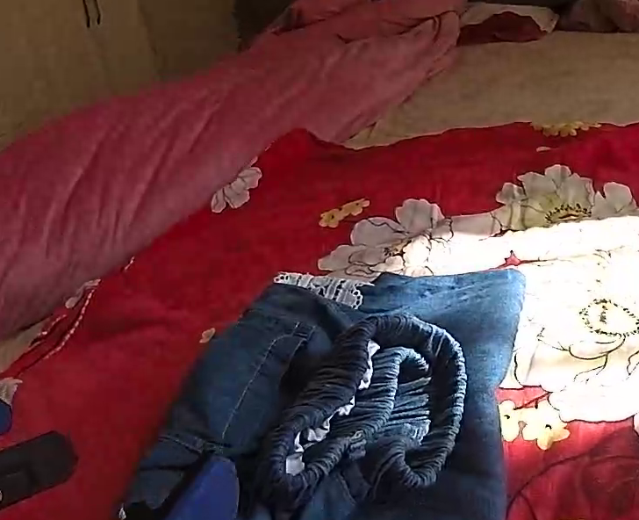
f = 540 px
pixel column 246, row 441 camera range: 25.5 cm
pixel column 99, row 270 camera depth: 66.3 cm
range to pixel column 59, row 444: 17.6 cm
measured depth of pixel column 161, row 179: 70.2 cm
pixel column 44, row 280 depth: 61.6 cm
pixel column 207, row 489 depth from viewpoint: 10.0 cm
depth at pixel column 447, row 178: 51.8 cm
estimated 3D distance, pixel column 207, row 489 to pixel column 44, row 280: 61.1 cm
